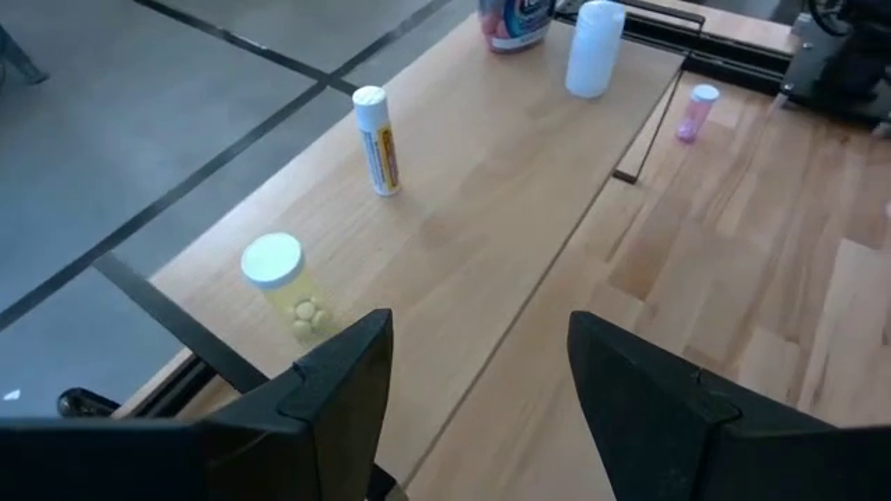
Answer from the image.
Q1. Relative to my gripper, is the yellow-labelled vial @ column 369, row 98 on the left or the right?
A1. left

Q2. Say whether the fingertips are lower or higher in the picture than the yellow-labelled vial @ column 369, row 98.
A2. lower

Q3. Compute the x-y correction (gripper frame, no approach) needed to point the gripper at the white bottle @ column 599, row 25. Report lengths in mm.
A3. right: 91 mm and up: 97 mm

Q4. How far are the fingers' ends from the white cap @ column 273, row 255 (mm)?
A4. 127 mm

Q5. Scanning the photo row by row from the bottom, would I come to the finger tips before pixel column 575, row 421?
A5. no

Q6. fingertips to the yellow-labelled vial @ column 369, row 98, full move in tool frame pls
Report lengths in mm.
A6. left: 54 mm, up: 52 mm and forward: 163 mm

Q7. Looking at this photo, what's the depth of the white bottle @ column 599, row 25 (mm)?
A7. 302 mm

